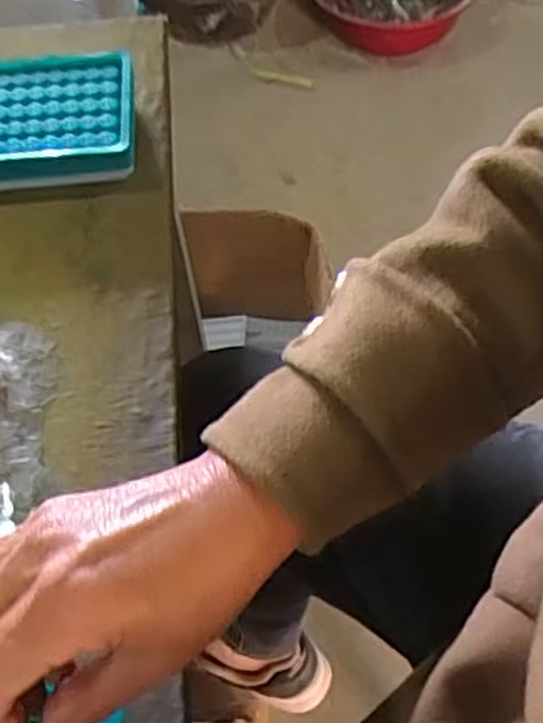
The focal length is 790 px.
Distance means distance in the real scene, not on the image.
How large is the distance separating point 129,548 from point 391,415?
0.349 feet

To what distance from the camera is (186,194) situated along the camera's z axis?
1.499 m

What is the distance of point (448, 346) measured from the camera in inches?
11.62

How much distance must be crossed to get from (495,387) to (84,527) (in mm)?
164

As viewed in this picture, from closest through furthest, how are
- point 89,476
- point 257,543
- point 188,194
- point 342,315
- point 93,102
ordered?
point 257,543
point 342,315
point 89,476
point 93,102
point 188,194

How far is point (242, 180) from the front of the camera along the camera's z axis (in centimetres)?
153.5

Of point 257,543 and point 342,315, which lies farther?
point 342,315

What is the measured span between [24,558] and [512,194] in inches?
8.84

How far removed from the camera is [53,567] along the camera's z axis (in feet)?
0.831

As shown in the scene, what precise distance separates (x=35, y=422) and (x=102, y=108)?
21.7 centimetres

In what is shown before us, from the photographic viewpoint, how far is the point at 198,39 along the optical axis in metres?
1.764

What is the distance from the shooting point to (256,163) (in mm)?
1535

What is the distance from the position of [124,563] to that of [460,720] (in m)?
0.205

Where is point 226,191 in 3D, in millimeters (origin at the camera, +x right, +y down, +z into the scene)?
(-82, -311, 1532)

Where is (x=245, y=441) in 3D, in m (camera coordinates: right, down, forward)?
(-0.010, 0.030, 0.290)

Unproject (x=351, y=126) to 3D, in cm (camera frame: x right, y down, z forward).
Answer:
(16.1, -46.1, 164.7)

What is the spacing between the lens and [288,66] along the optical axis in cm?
180.4

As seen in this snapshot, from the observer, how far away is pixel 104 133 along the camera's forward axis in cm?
50.5

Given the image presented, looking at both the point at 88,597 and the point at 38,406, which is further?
the point at 38,406

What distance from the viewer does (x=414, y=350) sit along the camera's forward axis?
11.50 inches

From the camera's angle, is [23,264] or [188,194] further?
[188,194]

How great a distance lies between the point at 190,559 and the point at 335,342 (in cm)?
9.8

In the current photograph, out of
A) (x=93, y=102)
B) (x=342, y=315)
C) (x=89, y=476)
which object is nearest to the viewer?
(x=342, y=315)
